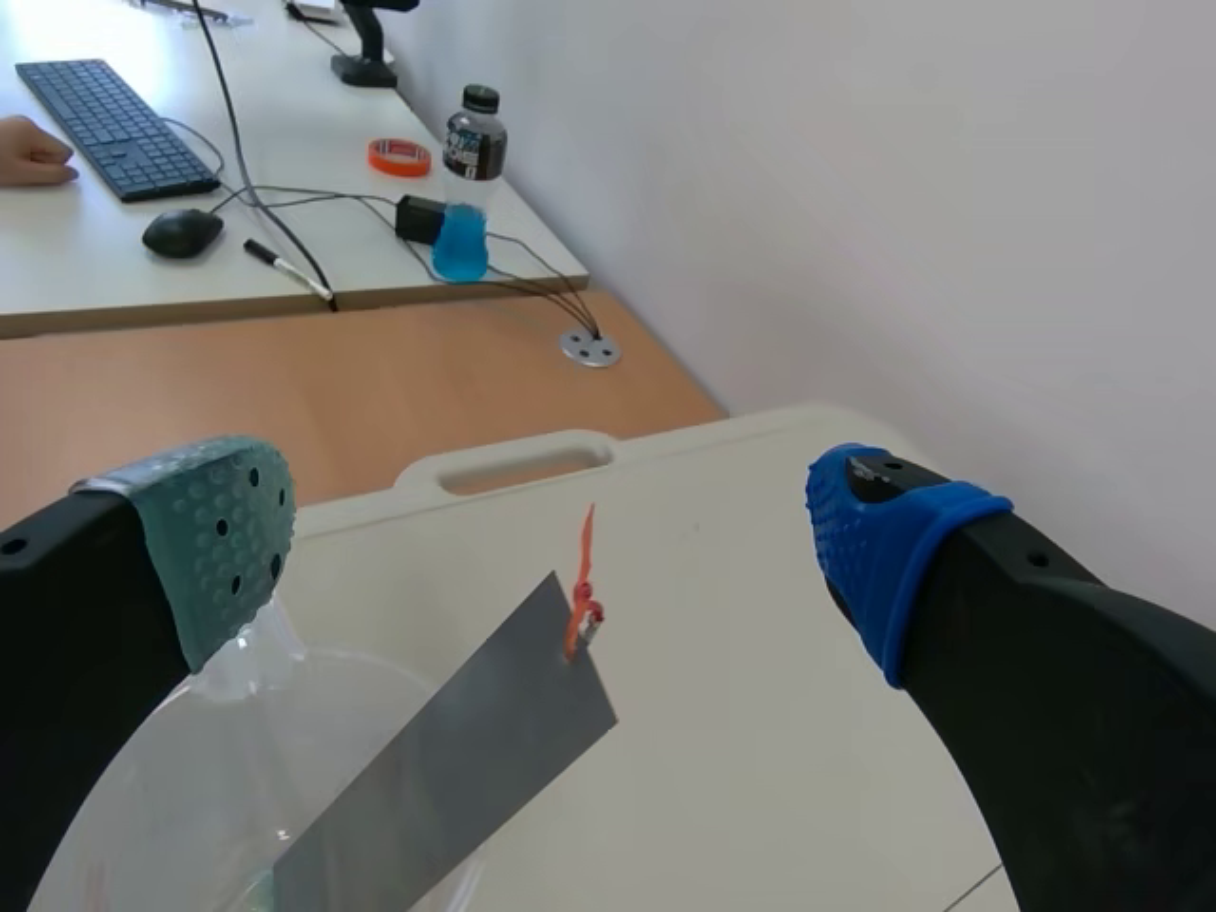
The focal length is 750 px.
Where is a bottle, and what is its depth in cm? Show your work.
Position in the image: (475, 151)
Edges: (454, 280), (485, 85)
Size in pixels = sqrt((485 - 454)^2 + (280 - 85)^2) = 197 px
Physical size ≈ 22.4 cm
Depth = focal length * physical size / size in pixels = 750 * 22.4 / 197 = 85.3 cm
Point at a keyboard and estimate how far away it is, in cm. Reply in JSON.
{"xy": [107, 122], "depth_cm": 94.6}
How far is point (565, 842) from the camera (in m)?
0.264
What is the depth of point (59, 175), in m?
0.836
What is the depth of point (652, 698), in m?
0.315
